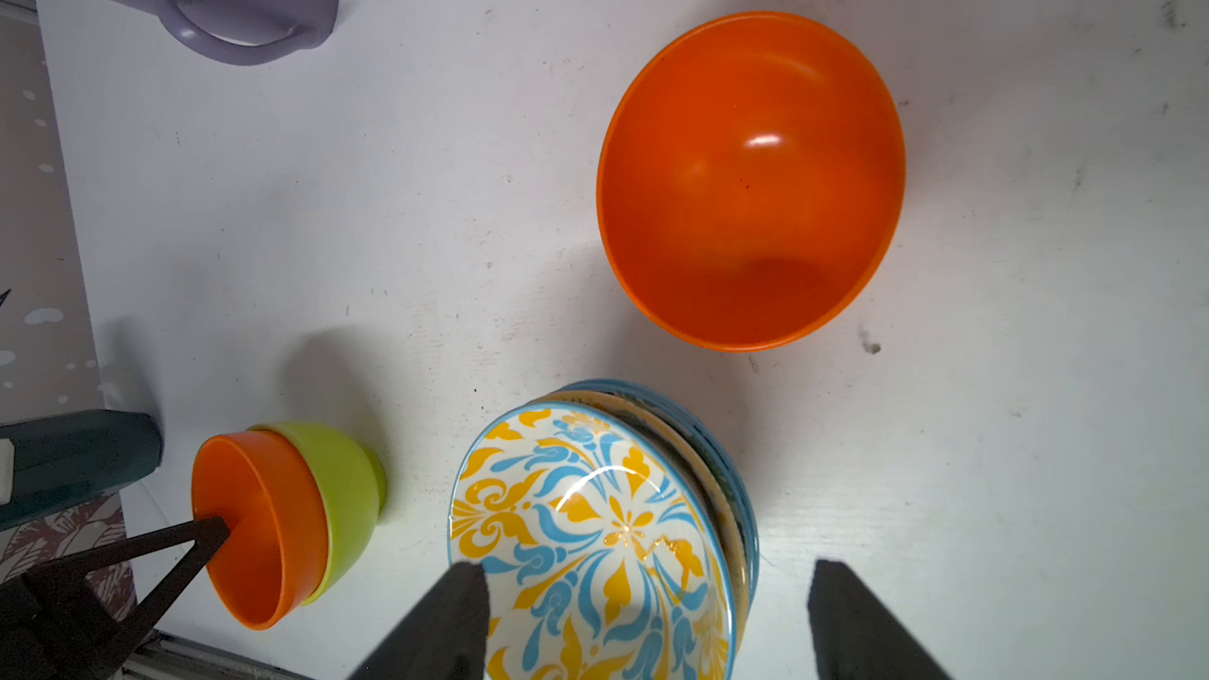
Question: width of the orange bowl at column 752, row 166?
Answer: 11.1 centimeters

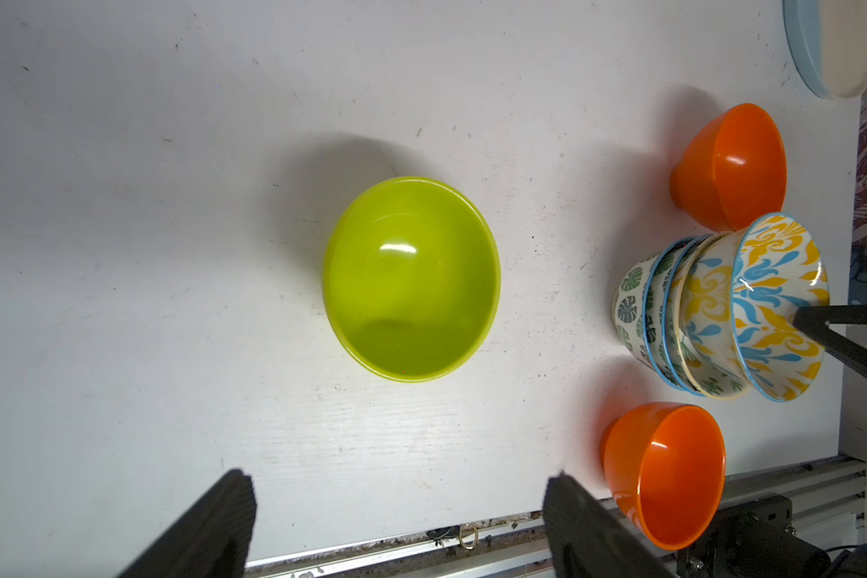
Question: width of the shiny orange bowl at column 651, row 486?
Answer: 10.5 centimeters

